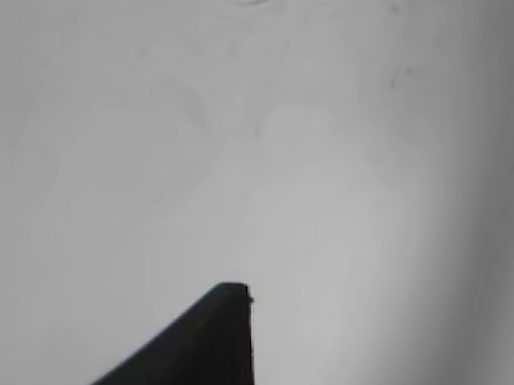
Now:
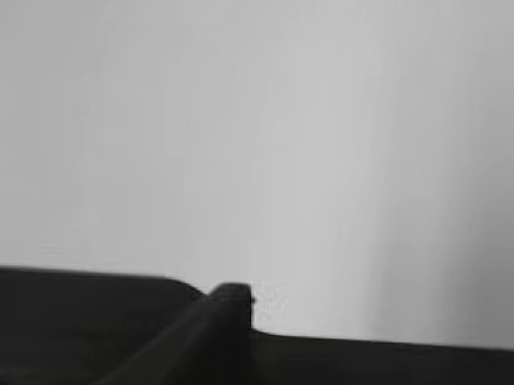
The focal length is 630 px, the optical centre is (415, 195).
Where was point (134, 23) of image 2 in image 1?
[55, 159]
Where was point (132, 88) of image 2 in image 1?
[58, 230]
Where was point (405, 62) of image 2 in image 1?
[337, 236]
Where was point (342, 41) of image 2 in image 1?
[273, 205]
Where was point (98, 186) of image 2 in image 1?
[34, 324]
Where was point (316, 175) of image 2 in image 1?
hidden
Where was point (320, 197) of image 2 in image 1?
hidden
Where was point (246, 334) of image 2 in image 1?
on the gripper
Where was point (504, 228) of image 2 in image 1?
out of view
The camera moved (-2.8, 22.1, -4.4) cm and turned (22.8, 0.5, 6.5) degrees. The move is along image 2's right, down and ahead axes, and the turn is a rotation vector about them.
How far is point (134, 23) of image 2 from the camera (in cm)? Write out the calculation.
Match in image 1: (55, 159)
Lens distortion: small
Corrected for the turn = (55, 159) rotated by (-22.8, -0.5, -6.5) degrees = (34, 465)
Parallax in y = 465 - 23 = 442 px
Pixels from centre = 465 - 195 = 270 px
Depth = (focal length · move down - pixels from centre · move ahead) / parallax = (630 · 22.1 - 270 · (-4.4)) / 442 = (13923 - (-1188)) / 442 = 15111 / 442 = 34.2 cm
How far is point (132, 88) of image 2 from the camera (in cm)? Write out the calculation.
Match in image 1: (58, 230)
Lens distortion: small
Corrected for the turn = (58, 230) rotated by (-22.8, -0.5, -6.5) degrees = (28, 551)
Parallax in y = 551 - 88 = 463 px
Pixels from centre = 551 - 195 = 356 px
Depth = (focal length · move down - pixels from centre · move ahead) / parallax = (630 · 22.1 - 356 · (-4.4)) / 463 = (13923 - (-1566.4)) / 463 = 15489.4 / 463 = 33.5 cm
